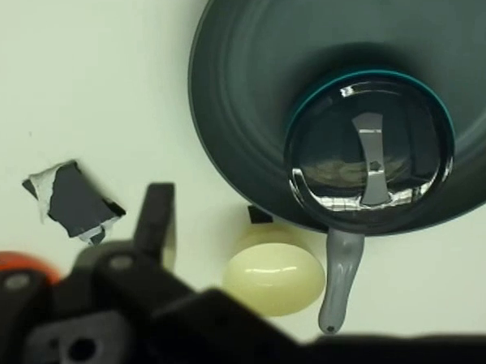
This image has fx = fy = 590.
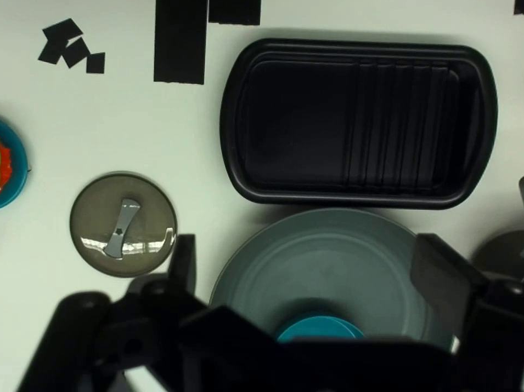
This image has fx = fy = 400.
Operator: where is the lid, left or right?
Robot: left
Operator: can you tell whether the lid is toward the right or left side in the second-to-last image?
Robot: right
